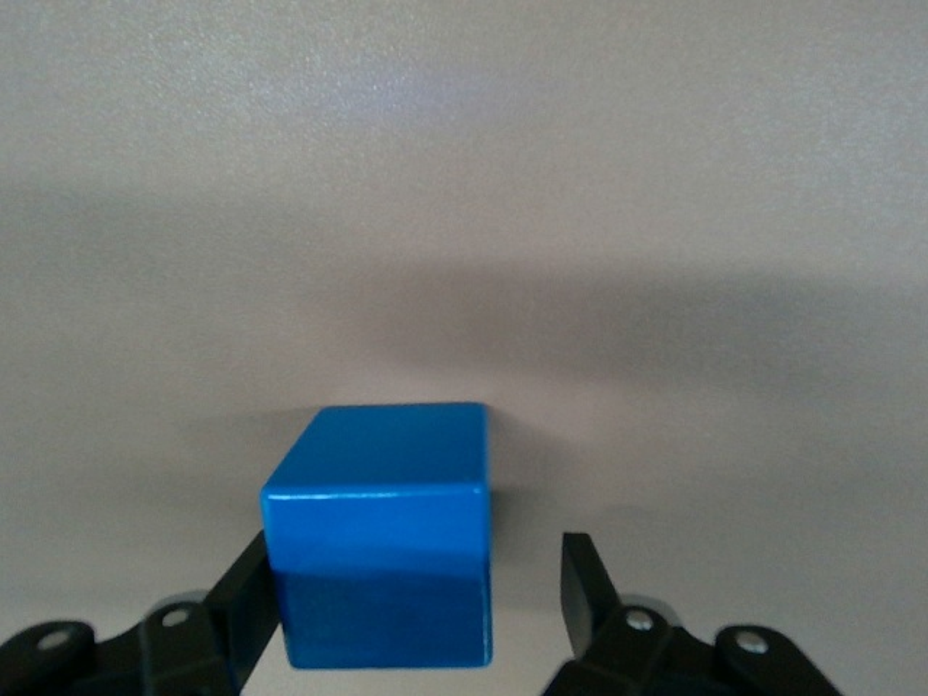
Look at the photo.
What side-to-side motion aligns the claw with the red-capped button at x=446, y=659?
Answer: not in the image
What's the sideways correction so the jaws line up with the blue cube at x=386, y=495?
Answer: 0.7 cm left
